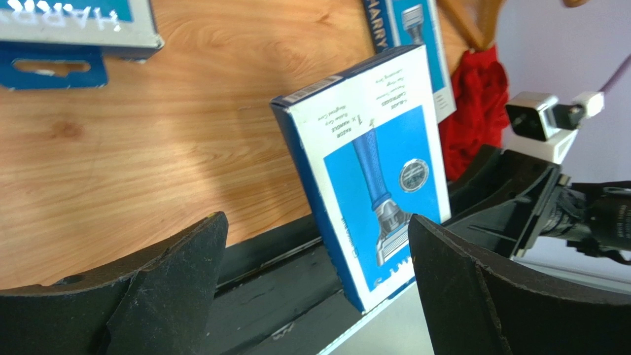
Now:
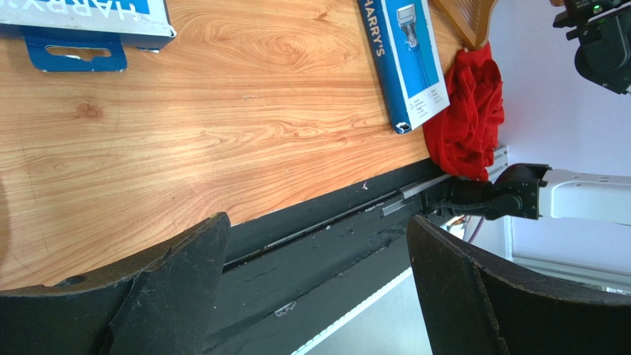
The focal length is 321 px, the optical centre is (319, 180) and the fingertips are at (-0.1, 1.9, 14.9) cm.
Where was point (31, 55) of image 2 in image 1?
out of view
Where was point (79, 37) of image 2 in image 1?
[52, 50]
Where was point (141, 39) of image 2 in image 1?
[124, 50]
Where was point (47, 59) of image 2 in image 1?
[15, 77]
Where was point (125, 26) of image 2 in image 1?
[105, 37]
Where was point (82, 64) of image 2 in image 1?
[56, 81]
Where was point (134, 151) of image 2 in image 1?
[118, 171]
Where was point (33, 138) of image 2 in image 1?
[3, 162]
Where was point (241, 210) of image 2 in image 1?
[237, 230]
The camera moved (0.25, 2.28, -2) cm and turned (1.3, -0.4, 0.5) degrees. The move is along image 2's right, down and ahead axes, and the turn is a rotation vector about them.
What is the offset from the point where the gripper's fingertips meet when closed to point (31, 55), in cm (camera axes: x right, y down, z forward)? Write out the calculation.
In image 1: out of view, so can't triangulate
Estimated depth: about 18.8 cm
Right of the camera: about -17.1 cm
Down from the camera: about -7.4 cm
From the fingertips = (right, down, depth) - fingertips = (-17.1, -7.4, 18.8) - (-0.1, 1.9, 14.9) = (-17.0, -9.3, 3.9) cm
Would closing now pinch that exact spot? no
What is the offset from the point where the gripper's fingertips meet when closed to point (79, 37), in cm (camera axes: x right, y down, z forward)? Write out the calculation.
In image 1: (52, 50)
Lens distortion: small
Without the rotation = (52, 50) rotated by (-1.3, 0.4, -0.5) degrees = (57, 61)
Parallax in y = 61 - 37 = 24 px
Pixels from centre = 61 - 180 = -119 px
Depth = (focal length * move down - pixels from centre * move ahead) / parallax = (321 * 2.28 - (-119) * (-2)) / 24 = (731.88 - 238) / 24 = 493.88 / 24 = 20.6 cm
Right of the camera: about -15.6 cm
Down from the camera: about -9.3 cm
From the fingertips = (right, down, depth) - fingertips = (-15.6, -9.3, 20.6) - (-0.1, 1.9, 14.9) = (-15.5, -11.2, 5.7) cm
Would closing now pinch that exact spot? no
